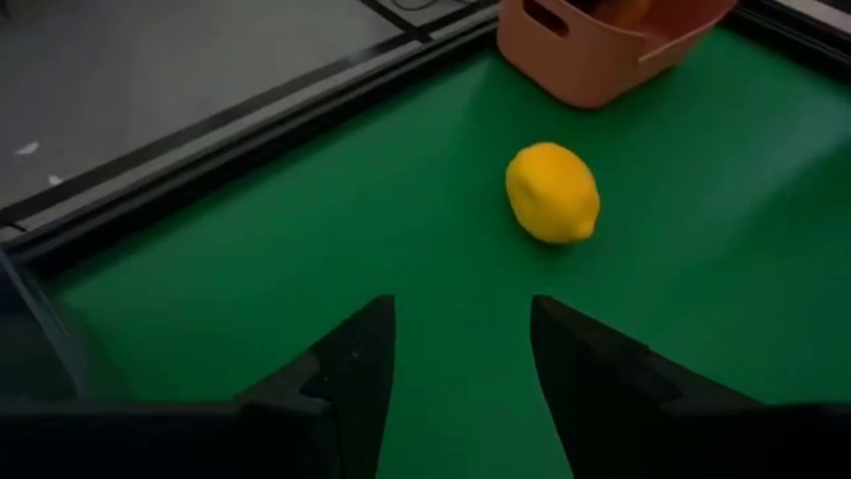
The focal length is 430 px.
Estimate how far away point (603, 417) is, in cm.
7.2
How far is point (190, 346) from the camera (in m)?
0.230
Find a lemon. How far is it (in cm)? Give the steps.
Position in the image: (552, 193)
Endpoints: (537, 142), (568, 243)
Size in the image = sqrt((568 - 537)**2 + (243 - 142)**2) = 106 px
Actual size ~ 6.7 cm
Depth = focal length * actual size / size in the image = 430 * 6.7 / 106 = 27.2 cm
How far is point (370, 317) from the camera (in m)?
0.091
